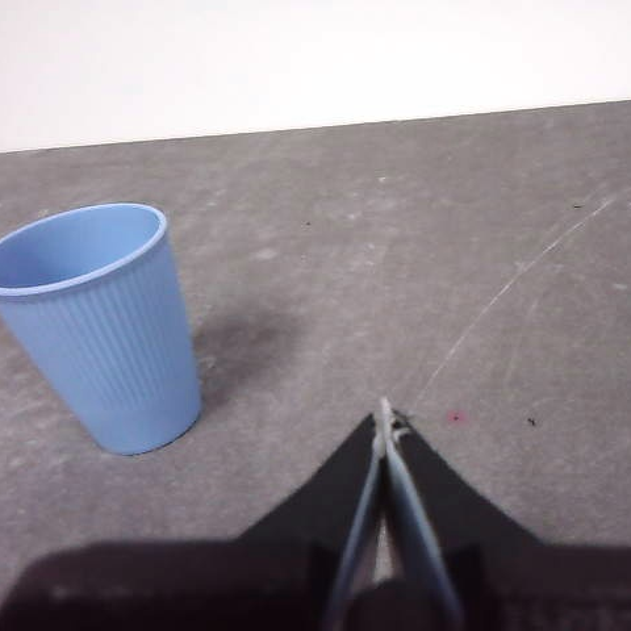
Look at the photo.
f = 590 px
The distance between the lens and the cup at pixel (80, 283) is 24.4 cm.
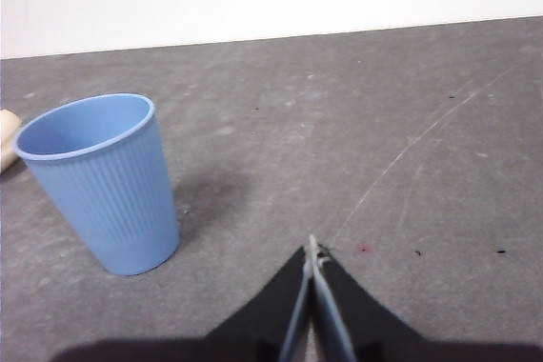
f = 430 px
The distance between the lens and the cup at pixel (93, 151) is 24.4 cm.
